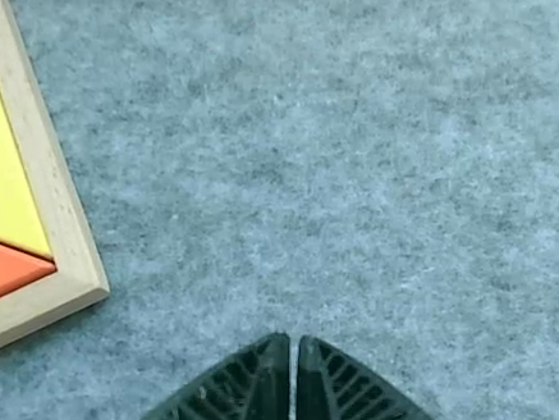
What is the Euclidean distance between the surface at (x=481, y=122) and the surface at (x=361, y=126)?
About 36 millimetres.

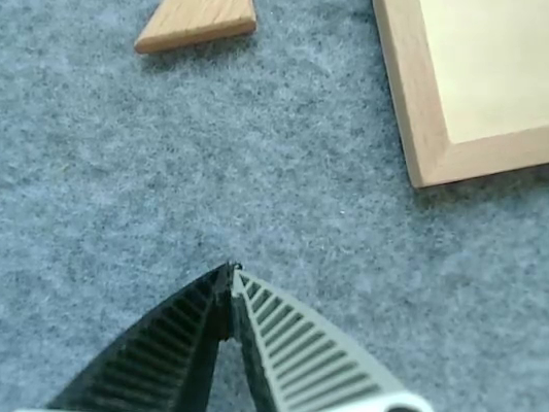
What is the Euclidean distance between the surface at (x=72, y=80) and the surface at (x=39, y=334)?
About 73 millimetres.

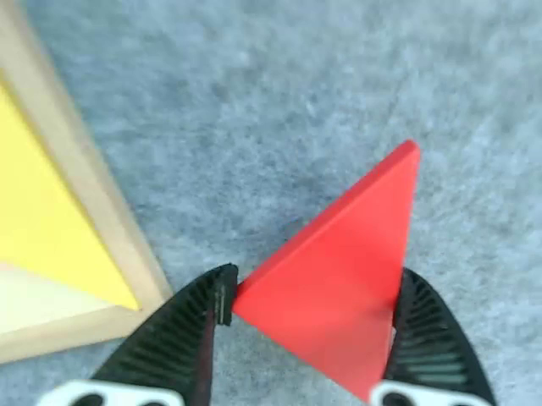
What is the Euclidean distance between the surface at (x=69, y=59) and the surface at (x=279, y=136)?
About 66 millimetres.

